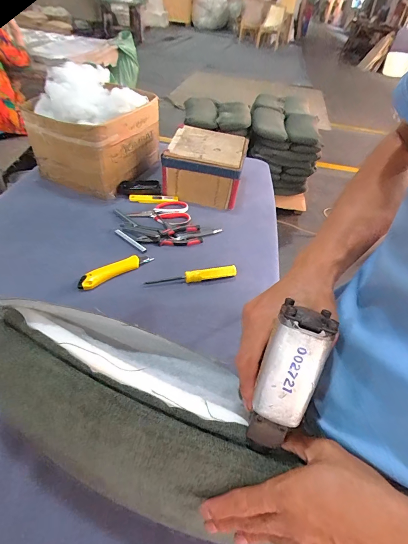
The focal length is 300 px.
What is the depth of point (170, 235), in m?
0.72
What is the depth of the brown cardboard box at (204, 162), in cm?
88.4
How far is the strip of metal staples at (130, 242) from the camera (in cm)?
71.5
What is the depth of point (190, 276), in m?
0.63
